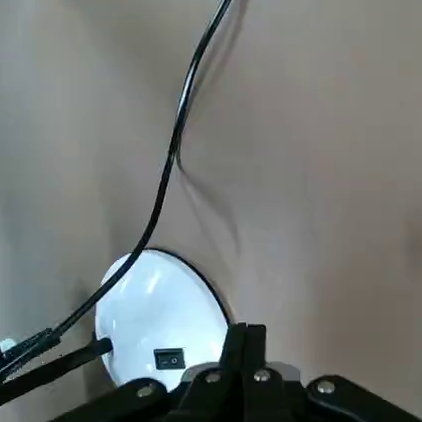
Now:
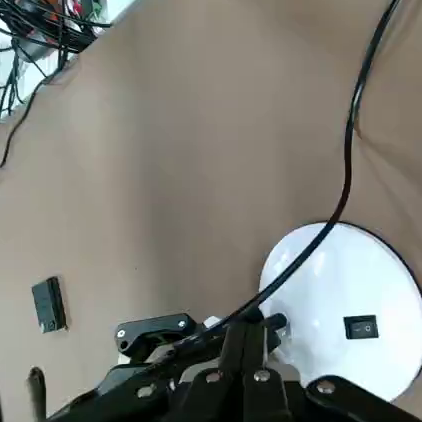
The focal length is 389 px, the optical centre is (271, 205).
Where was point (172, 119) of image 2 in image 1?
[8, 123]
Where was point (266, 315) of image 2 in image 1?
[91, 339]
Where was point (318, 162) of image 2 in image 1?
[141, 188]
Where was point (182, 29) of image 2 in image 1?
[14, 24]
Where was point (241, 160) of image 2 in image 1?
[74, 177]
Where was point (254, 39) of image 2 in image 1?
[83, 50]
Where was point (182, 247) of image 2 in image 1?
[23, 260]
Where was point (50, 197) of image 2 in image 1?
out of view
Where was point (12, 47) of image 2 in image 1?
out of view
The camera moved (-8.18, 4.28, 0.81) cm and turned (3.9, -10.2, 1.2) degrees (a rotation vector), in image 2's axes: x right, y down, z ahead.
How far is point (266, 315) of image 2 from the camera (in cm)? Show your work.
In image 1: (91, 339)
Lens distortion: small
Corrected for the turn = (91, 339) rotated by (-3.9, 10.2, -1.2) degrees = (169, 363)
Disparity in x = 169 - 266 = -97 px
Pixels from centre = 169 - 271 = -102 px
Depth = (focal length * move right - pixels from centre * move ahead) / disparity = (389 * (-8.18) - (-102) * 0.81) / (-97) = (-3182.02 - (-82.62)) / (-97) = -3099.4 / (-97) = 32.0 cm
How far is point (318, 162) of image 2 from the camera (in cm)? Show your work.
In image 1: (141, 188)
Lens distortion: small
Corrected for the turn = (141, 188) rotated by (-3.9, 10.2, -1.2) degrees = (214, 217)
Disparity in x = 214 - 318 = -104 px
Pixels from centre = 214 - 271 = -57 px
Depth = (focal length * move right - pixels from centre * move ahead) / disparity = (389 * (-8.18) - (-57) * 0.81) / (-104) = (-3182.02 - (-46.17)) / (-104) = -3135.85 / (-104) = 30.2 cm
